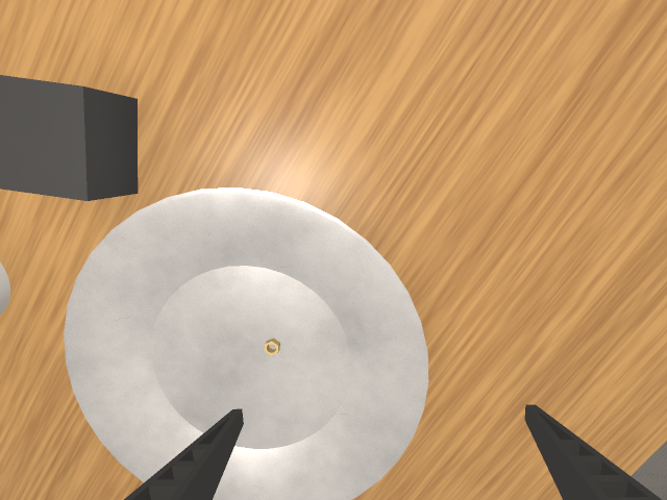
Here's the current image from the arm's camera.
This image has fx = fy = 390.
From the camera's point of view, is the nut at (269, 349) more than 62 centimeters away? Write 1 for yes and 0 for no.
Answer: 0
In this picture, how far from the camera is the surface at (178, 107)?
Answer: Roughly 25.7 centimeters.
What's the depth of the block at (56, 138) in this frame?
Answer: Roughly 22.4 centimeters.
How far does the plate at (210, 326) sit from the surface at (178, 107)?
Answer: Roughly 14.7 centimeters.
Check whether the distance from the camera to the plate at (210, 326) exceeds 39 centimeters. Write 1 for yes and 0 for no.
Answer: 0
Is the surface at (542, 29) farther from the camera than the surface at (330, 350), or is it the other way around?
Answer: The surface at (330, 350).
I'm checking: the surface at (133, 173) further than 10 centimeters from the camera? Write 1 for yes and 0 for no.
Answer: 1
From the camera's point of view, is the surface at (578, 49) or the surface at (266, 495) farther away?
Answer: The surface at (266, 495).
